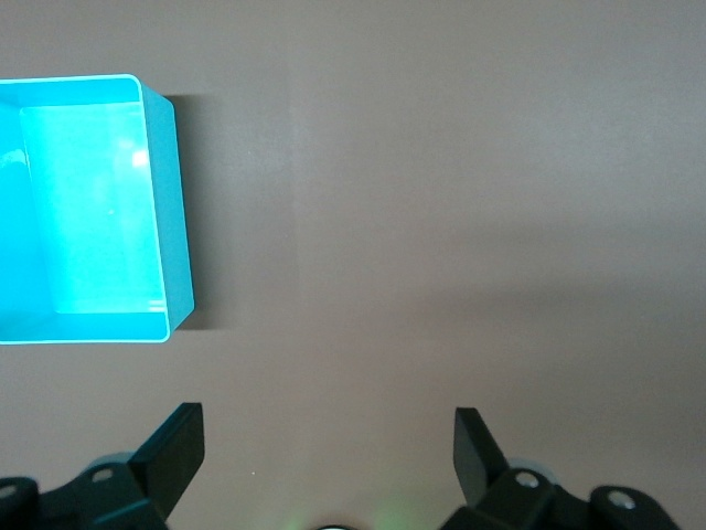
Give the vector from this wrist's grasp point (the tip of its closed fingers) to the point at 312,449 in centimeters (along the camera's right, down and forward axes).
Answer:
(-5.9, 22.2, 51.0)

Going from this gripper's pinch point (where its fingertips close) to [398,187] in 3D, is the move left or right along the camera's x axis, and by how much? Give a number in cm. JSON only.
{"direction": "right", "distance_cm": 6.8}

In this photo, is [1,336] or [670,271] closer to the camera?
[1,336]

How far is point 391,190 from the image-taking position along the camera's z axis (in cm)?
59.0

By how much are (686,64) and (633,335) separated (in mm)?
365

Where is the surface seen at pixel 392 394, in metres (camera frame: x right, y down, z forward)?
(0.054, 0.190, 0.650)

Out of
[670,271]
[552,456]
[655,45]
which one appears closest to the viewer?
[655,45]

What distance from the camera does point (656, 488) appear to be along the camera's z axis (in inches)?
26.07

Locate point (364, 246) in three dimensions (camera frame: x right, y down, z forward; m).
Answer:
(0.011, -0.032, 0.607)

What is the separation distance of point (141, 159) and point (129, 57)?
0.133m

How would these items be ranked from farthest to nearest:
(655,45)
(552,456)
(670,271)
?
(552,456)
(670,271)
(655,45)

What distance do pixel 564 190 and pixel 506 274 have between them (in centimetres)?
13.7

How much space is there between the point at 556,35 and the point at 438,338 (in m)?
0.432

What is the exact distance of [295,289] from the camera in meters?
0.624

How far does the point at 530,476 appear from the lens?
0.341 feet

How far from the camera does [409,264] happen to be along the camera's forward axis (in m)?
0.609

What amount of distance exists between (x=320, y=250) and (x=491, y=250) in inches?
9.49

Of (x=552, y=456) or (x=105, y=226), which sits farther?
(x=552, y=456)

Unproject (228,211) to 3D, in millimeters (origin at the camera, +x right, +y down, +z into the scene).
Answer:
(-181, -83, 605)

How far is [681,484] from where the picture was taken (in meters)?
0.659

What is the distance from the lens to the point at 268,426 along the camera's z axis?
26.34 inches

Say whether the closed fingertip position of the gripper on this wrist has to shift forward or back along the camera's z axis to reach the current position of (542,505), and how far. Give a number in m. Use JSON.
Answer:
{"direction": "back", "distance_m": 0.068}

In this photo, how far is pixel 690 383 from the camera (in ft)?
2.056

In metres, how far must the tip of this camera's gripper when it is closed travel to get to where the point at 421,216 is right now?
0.463

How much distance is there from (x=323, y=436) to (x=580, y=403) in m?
0.395

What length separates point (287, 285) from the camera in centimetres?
62.3

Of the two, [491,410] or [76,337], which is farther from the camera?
[491,410]
